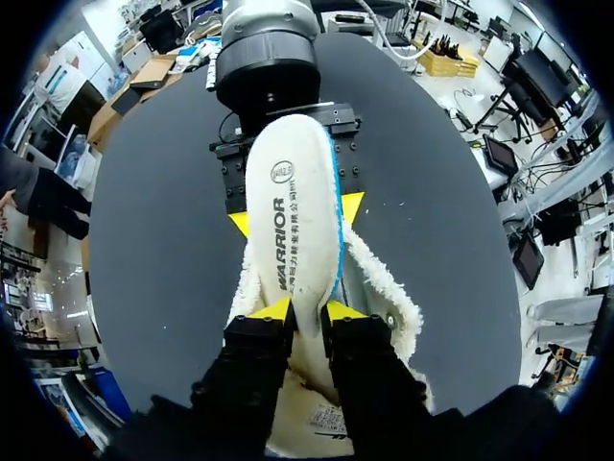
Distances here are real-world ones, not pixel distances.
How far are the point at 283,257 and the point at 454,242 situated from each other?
192mm

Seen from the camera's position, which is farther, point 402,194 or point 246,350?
point 402,194

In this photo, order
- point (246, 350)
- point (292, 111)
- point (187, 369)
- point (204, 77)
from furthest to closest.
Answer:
point (204, 77) → point (187, 369) → point (292, 111) → point (246, 350)

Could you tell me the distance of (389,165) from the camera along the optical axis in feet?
0.68

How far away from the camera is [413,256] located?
18.2 centimetres

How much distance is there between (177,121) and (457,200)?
1.413 feet

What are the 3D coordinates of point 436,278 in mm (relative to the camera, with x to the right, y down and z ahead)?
(132, 54, 174)

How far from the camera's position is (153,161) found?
0.24m

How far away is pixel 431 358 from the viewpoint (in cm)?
15.2

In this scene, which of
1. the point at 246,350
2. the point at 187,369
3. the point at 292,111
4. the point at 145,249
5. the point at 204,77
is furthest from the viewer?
the point at 204,77

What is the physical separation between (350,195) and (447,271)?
0.441 feet

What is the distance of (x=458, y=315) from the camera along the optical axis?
0.529ft

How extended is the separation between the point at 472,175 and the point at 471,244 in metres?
0.10

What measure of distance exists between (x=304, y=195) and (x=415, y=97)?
290 millimetres

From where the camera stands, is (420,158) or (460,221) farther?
(420,158)

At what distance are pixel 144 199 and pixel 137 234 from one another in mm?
53

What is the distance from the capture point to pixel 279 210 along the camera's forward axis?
95mm

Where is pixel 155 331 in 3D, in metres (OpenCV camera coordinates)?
(-0.195, 0.135, 0.176)

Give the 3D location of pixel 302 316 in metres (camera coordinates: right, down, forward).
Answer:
(-0.003, 0.047, 0.098)

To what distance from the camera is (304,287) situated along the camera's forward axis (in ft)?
0.32

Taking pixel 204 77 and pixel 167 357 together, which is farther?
pixel 204 77

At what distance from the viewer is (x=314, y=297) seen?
0.10 metres

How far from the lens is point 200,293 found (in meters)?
0.19
